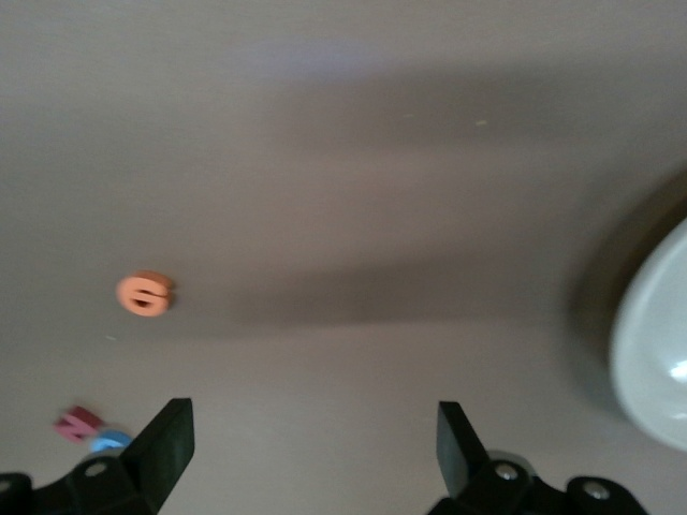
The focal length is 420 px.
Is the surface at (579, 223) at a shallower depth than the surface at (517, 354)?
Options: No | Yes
Yes
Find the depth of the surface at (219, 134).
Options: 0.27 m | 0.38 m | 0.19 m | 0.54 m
0.19 m
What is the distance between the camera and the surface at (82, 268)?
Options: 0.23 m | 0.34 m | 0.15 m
0.23 m
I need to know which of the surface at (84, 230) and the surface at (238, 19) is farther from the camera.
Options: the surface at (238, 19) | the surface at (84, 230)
the surface at (84, 230)
